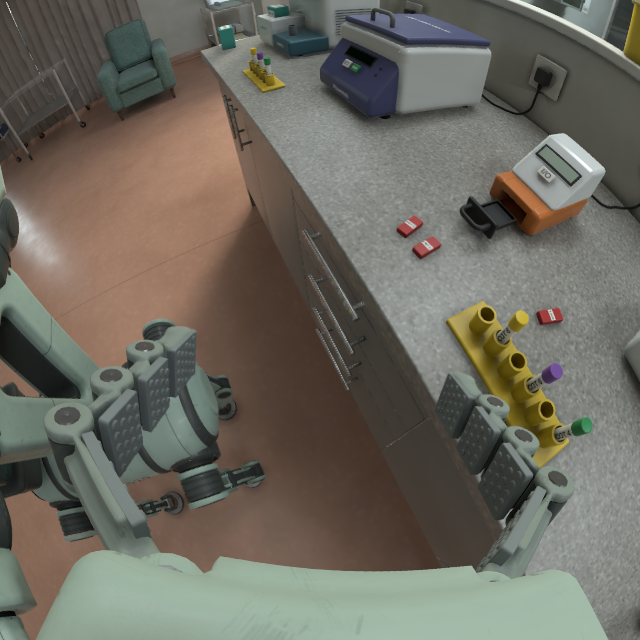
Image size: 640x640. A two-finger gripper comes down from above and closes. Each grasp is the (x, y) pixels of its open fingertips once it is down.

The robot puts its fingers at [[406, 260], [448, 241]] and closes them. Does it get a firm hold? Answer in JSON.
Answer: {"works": true}

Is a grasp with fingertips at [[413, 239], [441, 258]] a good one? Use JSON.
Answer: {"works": true}

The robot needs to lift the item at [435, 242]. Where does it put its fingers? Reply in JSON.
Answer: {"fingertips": [[416, 238], [436, 259]]}

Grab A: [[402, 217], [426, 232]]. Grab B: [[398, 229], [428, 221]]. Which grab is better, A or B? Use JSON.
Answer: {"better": "A", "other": "finger_hits_object"}

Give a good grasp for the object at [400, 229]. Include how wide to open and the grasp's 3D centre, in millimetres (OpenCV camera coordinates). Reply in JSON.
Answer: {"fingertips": [[398, 219], [421, 237]], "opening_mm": 41, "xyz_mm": [121, -124, 426]}

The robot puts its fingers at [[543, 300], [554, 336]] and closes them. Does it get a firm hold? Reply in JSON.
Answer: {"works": true}

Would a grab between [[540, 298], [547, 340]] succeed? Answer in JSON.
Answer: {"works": true}

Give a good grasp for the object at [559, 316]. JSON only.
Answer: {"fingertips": [[543, 304], [553, 332]]}

